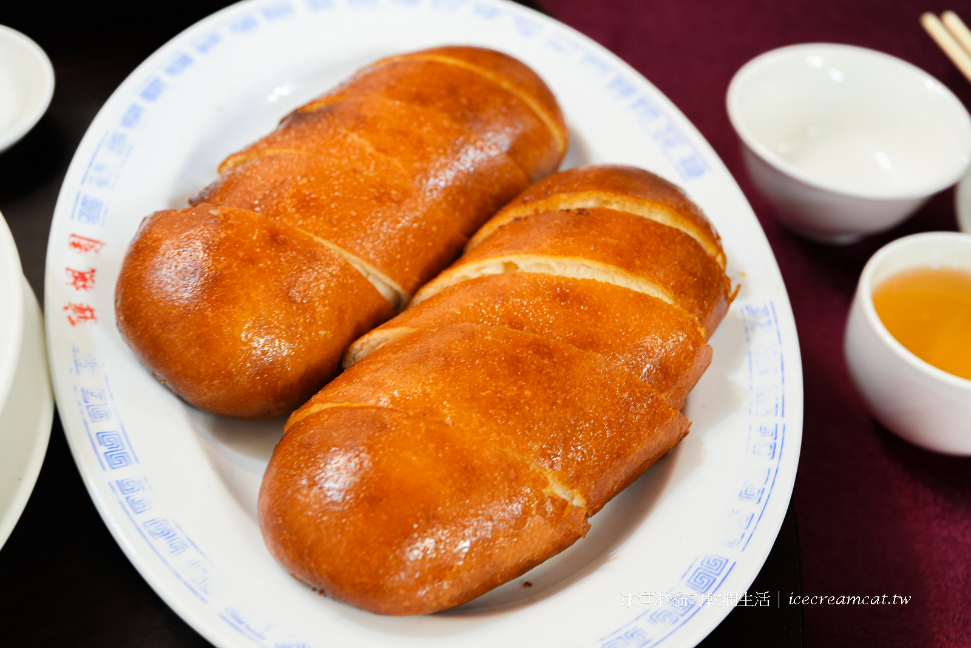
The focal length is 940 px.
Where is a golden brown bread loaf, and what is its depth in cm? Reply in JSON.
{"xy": [500, 400], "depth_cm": 34.9}
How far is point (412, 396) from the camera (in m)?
0.348
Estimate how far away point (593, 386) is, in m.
0.362
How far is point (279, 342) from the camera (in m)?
0.376
